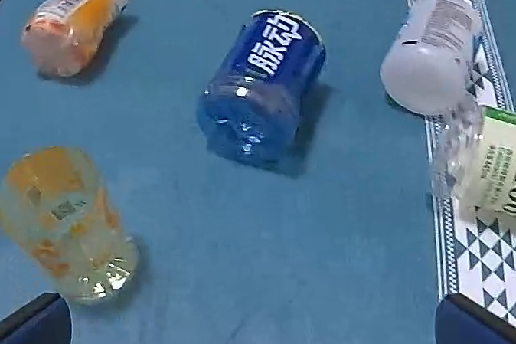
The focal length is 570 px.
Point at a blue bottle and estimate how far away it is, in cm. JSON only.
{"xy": [250, 106], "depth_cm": 34.2}
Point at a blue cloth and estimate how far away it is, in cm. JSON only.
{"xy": [276, 316], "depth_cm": 32.0}
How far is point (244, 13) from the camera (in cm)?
47.7
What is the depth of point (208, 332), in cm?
31.7
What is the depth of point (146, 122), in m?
0.411
